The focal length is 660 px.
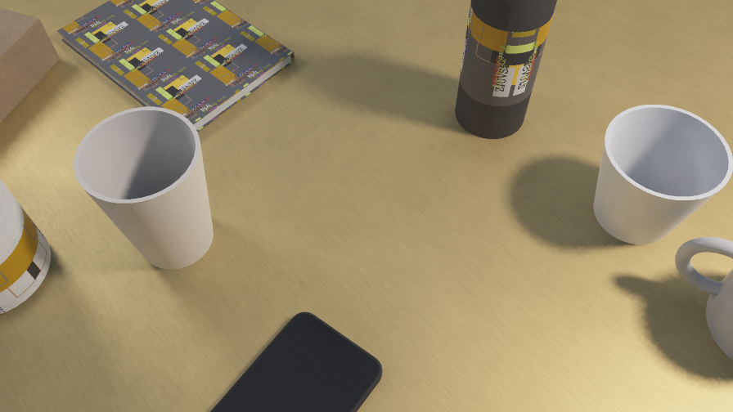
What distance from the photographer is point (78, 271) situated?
0.489m

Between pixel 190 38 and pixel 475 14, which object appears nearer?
pixel 475 14

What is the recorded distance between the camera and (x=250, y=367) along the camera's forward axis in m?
0.437

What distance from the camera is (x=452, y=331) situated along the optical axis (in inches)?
18.07

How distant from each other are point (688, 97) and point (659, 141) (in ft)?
0.394

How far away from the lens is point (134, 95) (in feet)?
1.923

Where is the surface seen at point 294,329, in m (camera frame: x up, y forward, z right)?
(-0.085, 0.452, -0.049)

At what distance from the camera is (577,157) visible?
0.546 metres

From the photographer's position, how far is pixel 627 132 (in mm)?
487

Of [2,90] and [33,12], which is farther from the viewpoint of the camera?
[33,12]

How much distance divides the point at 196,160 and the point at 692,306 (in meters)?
0.356

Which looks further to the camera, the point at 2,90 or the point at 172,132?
the point at 2,90

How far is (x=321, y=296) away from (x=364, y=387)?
77 mm

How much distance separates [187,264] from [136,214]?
8.7 centimetres

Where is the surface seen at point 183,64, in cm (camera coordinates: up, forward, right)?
(12.7, 59.5, -16.4)

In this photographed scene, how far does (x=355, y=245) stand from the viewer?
1.638 feet

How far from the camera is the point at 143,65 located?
594 mm
